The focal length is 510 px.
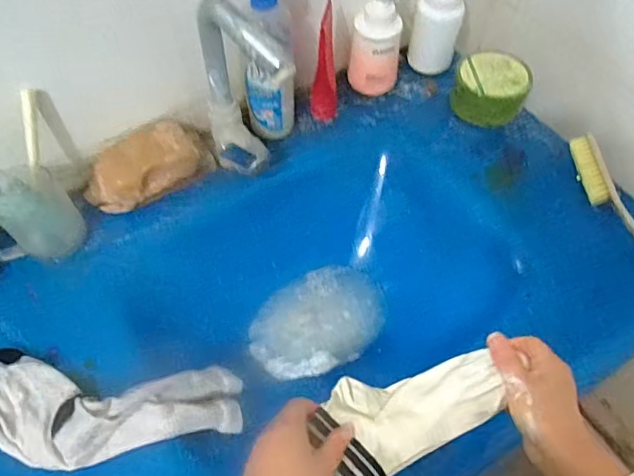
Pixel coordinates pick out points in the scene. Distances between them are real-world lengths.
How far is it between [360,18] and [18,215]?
1.537ft

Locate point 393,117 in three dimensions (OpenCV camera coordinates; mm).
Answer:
(107, -169, 712)

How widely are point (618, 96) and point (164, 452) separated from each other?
28.30 inches

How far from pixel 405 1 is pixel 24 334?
0.644m

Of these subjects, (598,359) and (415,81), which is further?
(415,81)

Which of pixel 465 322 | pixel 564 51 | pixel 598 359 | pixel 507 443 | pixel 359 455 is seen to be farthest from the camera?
pixel 564 51

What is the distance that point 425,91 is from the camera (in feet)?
2.396

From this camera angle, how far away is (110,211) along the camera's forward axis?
614 mm

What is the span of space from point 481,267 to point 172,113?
442mm

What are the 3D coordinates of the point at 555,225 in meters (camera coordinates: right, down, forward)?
(0.291, -0.015, 0.625)

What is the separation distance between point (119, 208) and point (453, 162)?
431 mm

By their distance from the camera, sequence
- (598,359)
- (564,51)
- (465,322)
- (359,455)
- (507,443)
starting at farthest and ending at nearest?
(564,51) > (465,322) > (598,359) > (507,443) > (359,455)

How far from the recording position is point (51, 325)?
56.4 centimetres

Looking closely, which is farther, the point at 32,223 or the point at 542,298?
the point at 542,298

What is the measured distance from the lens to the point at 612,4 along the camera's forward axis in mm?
649

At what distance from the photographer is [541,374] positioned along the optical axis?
438mm

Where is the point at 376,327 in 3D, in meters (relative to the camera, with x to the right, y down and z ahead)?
(0.079, 0.120, 0.679)

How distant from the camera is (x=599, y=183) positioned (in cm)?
60.9

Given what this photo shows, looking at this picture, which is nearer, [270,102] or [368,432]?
[368,432]

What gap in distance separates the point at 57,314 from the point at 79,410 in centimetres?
16.2

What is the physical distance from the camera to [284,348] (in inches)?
25.98

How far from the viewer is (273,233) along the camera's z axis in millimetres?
702

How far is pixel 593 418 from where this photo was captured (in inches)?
41.33
